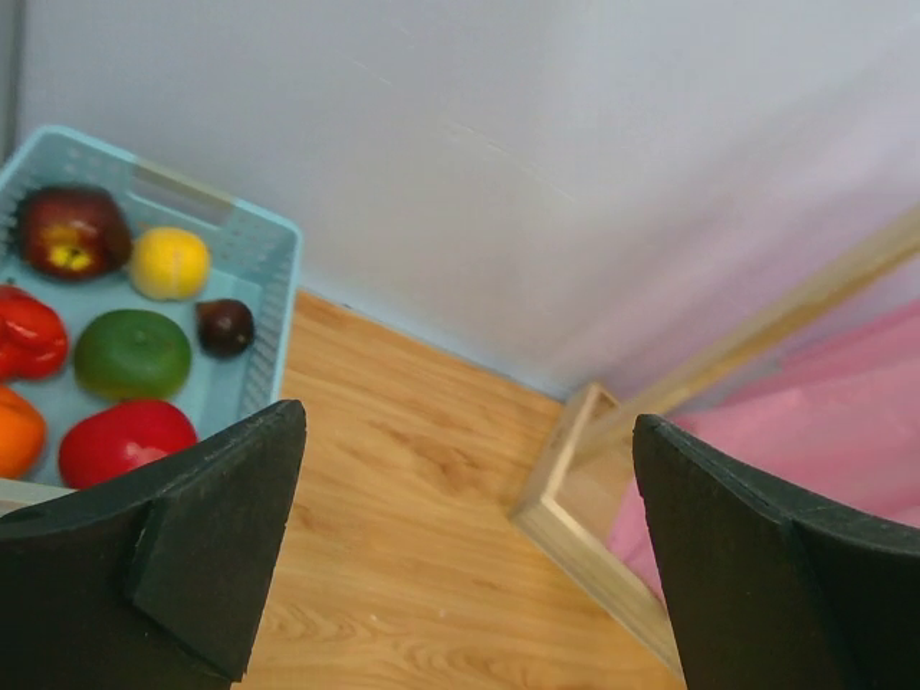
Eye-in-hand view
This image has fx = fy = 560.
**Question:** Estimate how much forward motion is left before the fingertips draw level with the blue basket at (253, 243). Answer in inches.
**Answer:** ~12.8 inches

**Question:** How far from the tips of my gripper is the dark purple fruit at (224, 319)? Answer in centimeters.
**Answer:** ~37.5 centimeters

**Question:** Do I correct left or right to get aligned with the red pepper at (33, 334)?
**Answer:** left

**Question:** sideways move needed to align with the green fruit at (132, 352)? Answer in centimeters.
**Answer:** left: 23.8 centimeters

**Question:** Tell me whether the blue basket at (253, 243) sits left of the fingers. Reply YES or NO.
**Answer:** YES

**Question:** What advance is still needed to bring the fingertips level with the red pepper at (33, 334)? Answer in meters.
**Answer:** ~0.154 meters

